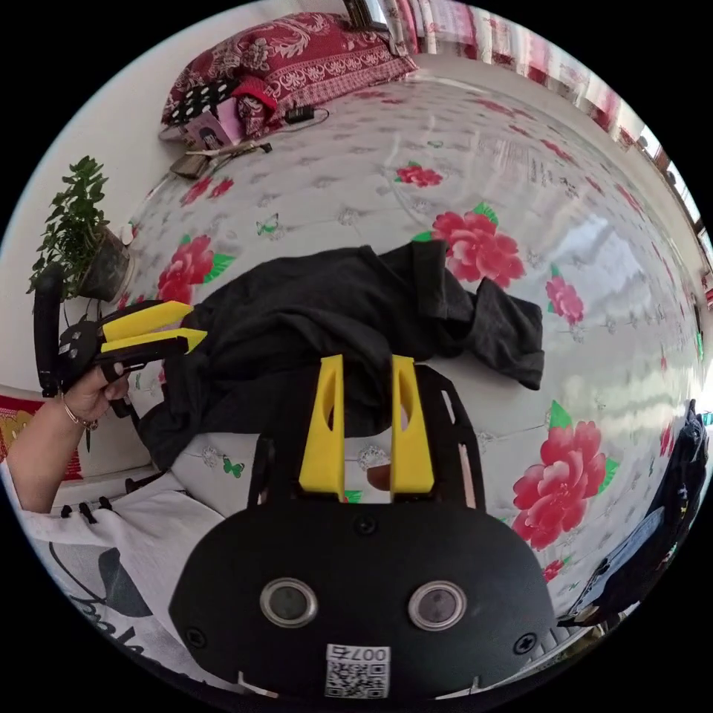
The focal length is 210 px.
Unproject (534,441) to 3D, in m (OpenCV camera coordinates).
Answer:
(0.238, 0.105, 0.206)

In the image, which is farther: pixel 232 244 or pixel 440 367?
pixel 232 244

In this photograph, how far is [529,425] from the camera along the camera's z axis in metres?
0.211

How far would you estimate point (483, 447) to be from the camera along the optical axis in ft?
0.714

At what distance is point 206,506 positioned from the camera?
25.2 centimetres

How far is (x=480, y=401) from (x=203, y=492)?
452mm

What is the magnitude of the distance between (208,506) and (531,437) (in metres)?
0.514

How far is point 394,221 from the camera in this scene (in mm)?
286

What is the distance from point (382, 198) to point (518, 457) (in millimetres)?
454

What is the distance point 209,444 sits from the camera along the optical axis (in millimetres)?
269

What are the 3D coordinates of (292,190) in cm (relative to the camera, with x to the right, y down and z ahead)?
(-13.3, -35.7, 33.2)

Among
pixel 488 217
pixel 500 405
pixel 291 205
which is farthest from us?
pixel 291 205

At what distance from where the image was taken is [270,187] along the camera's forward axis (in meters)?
0.346

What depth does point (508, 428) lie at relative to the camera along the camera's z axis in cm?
21.6

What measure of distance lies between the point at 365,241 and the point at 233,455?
1.249ft

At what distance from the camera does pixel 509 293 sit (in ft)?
0.795

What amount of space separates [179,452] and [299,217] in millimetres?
473

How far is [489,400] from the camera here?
0.226 metres

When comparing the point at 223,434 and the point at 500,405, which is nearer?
the point at 500,405

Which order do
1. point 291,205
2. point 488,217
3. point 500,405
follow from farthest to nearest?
point 291,205 → point 488,217 → point 500,405

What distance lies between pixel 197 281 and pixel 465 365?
19.48 inches

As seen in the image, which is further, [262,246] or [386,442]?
[262,246]

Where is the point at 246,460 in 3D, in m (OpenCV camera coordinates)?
(-0.159, 0.140, 0.257)
